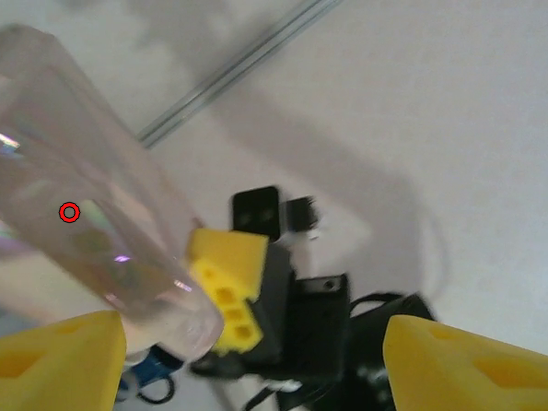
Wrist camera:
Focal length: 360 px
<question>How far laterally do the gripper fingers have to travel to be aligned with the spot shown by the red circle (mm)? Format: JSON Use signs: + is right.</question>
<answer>{"right_mm": -52}</answer>
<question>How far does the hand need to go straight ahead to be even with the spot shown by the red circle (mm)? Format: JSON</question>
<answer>{"result_mm": 19}</answer>
